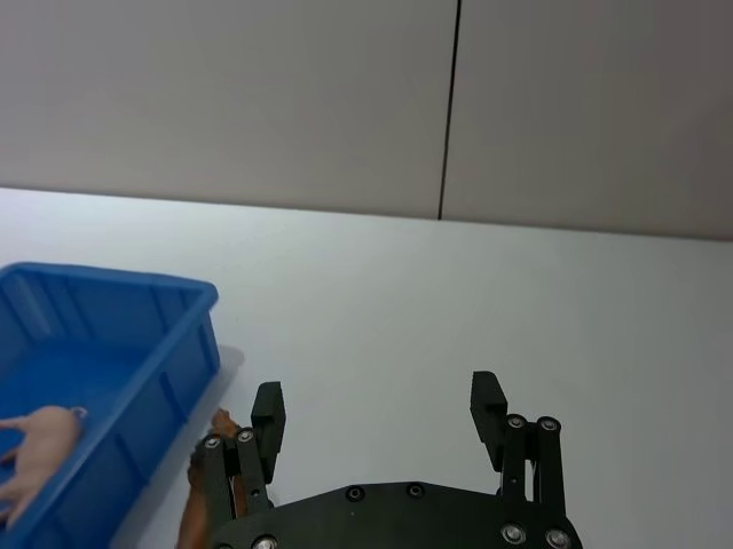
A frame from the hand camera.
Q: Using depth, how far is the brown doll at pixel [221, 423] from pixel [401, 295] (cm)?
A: 23.6 cm
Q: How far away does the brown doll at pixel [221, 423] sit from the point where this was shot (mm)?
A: 232 mm
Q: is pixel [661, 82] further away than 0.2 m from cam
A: yes
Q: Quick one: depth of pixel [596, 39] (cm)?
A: 42.7 cm
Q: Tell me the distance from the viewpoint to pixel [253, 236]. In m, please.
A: 0.527 m
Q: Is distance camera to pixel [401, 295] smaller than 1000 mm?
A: yes
